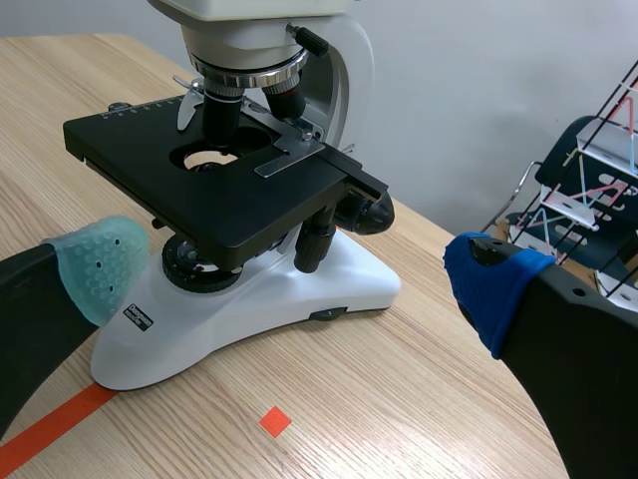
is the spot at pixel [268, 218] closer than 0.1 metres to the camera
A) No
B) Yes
A
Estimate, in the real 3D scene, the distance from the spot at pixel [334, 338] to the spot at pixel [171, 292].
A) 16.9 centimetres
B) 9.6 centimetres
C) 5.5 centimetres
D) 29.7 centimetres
A
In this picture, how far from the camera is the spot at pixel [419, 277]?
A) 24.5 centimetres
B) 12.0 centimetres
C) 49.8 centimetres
C
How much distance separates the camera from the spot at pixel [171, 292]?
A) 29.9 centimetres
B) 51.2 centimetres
A
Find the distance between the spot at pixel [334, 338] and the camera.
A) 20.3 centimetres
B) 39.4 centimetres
B
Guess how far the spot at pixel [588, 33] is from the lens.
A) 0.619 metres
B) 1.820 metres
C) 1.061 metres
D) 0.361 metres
C
